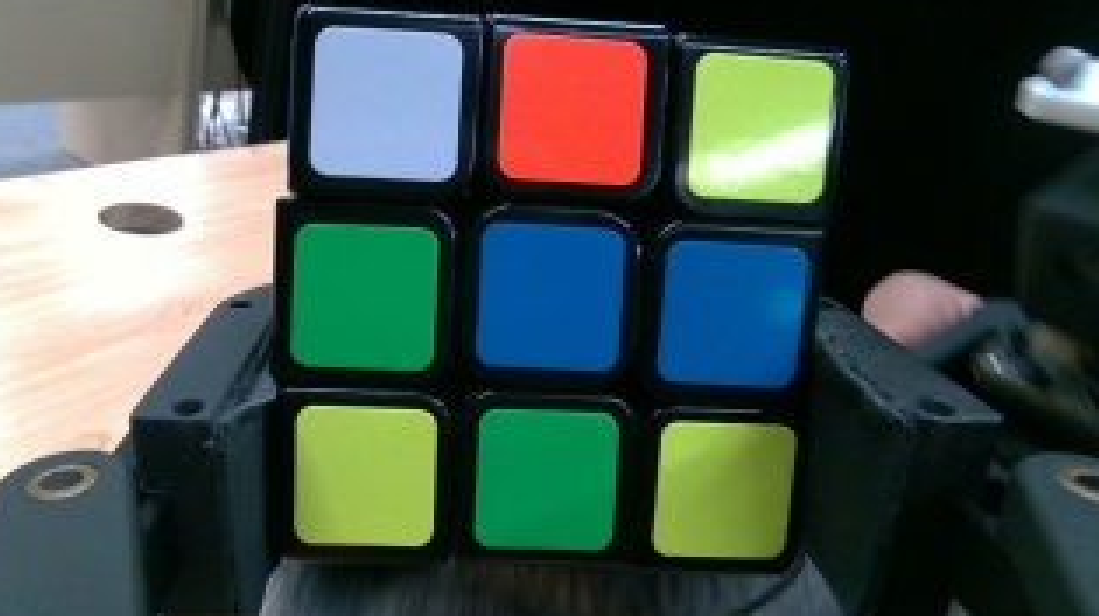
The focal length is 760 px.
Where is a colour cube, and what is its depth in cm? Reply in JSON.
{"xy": [551, 218], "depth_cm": 8.4}
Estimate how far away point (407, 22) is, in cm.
8.2
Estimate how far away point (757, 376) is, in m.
0.09
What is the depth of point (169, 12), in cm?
170.3
